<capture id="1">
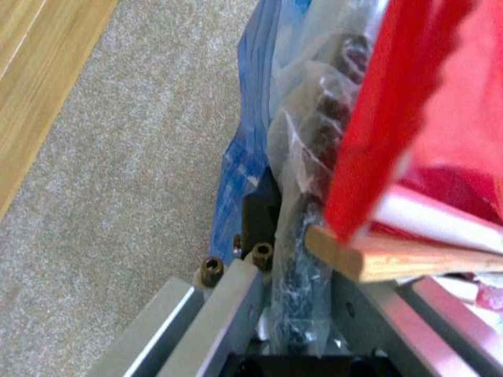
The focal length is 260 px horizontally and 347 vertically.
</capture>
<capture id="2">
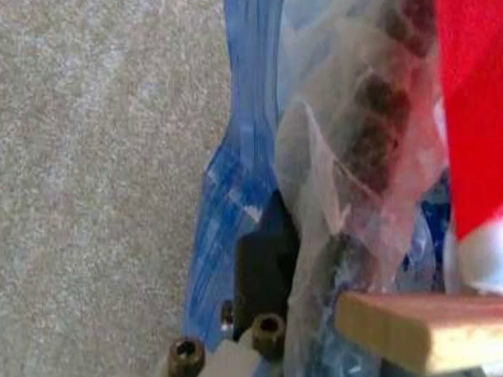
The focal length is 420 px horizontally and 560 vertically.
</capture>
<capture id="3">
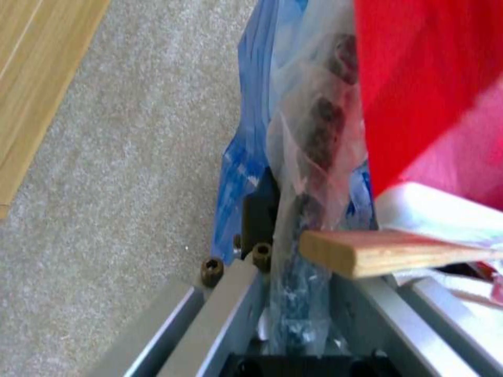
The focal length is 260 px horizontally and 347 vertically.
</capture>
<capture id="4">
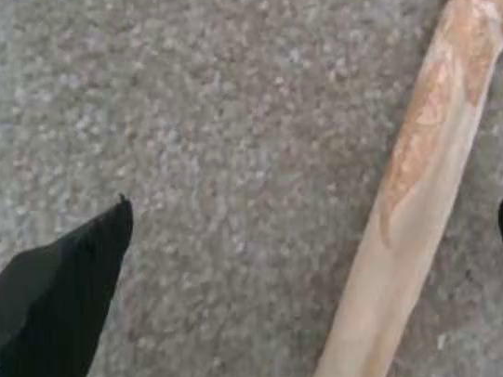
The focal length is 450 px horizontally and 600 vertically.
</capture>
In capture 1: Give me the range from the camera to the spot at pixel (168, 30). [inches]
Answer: 15.3 in.
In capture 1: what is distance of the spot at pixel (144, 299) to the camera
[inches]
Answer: 13.8 in.
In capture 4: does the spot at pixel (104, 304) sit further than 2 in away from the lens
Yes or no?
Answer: Yes.
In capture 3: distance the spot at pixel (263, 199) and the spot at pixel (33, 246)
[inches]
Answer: 16.2 in.
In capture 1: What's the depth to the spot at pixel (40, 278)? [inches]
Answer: 13.3 in.
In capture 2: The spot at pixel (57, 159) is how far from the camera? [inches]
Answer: 14.7 in.
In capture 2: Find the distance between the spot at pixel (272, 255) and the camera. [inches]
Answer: 5.0 in.
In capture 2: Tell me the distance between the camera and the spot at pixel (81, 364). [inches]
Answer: 13.8 in.
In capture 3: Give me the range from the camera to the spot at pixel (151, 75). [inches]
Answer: 15.9 in.
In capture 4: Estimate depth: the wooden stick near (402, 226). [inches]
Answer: 4.4 in.
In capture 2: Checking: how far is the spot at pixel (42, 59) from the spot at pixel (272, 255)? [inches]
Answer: 13.5 in.
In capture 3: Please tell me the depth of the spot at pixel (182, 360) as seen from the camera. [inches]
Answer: 2.5 in.
